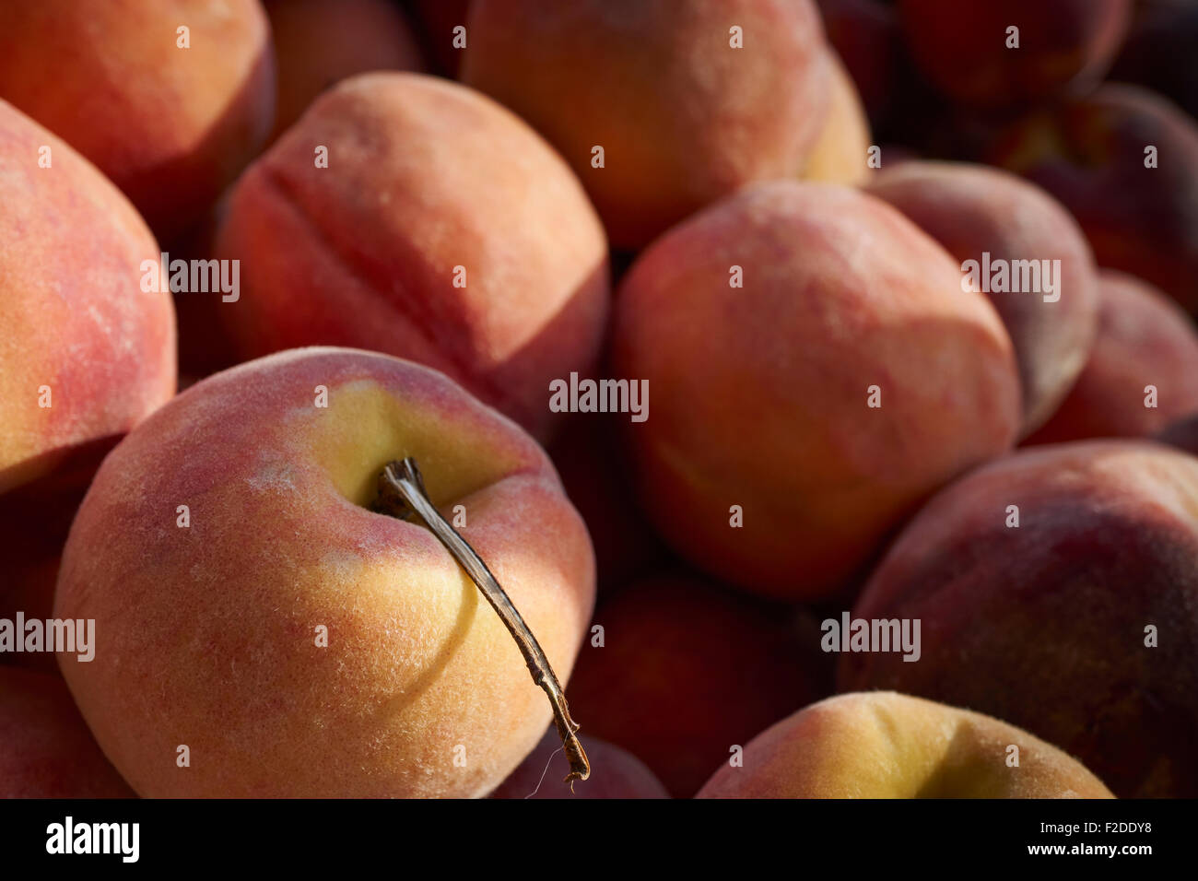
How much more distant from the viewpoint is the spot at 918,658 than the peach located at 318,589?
67 millimeters.
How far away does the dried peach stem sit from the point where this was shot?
231 millimeters.
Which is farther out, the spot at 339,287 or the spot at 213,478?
The spot at 339,287.
